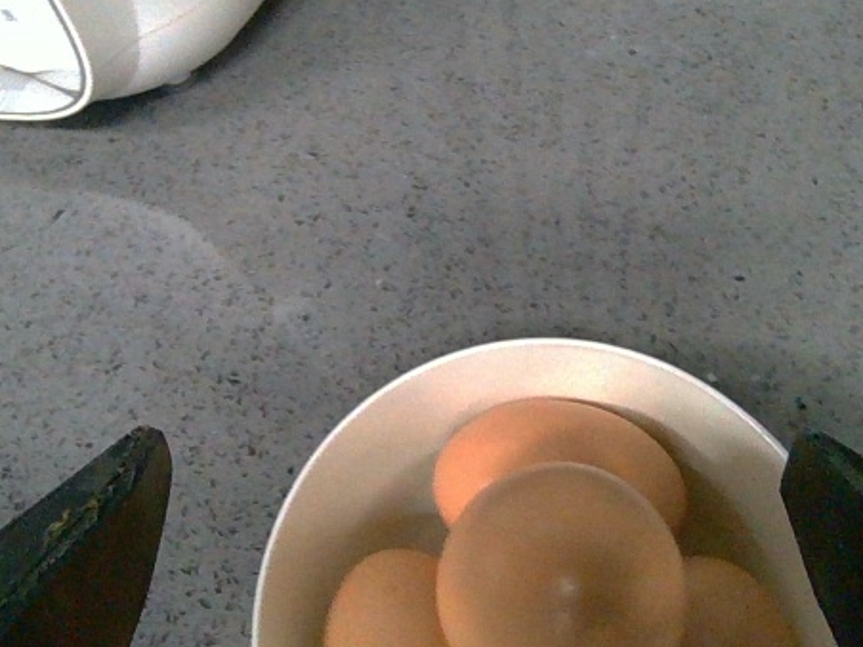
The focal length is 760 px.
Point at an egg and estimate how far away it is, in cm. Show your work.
Location: (562, 598)
Endpoints: (438, 593), (684, 593)
Size in the image = 684 − 438 = 246 px
Real size ≈ 4.1 cm
Distance from the camera = focal length × real size ÷ size in the image = 760 × 4.1 ÷ 246 = 12.7 cm
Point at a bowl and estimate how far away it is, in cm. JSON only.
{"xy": [357, 500], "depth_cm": 18.1}
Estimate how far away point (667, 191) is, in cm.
25.3
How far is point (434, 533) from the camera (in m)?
0.189
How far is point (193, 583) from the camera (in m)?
0.212
